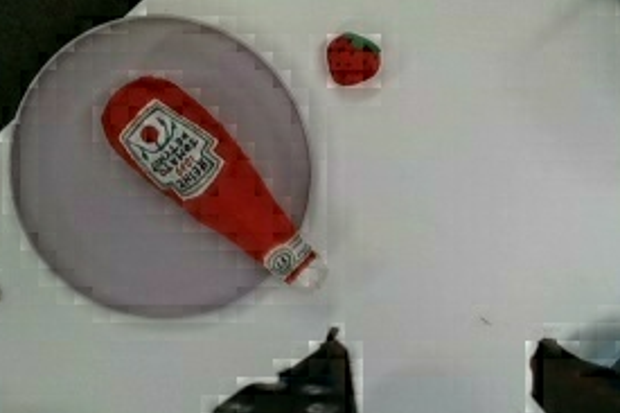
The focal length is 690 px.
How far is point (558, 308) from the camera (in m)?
0.591
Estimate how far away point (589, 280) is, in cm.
59.2
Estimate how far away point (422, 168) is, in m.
0.587
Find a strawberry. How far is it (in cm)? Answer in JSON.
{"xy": [352, 57], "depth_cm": 56.5}
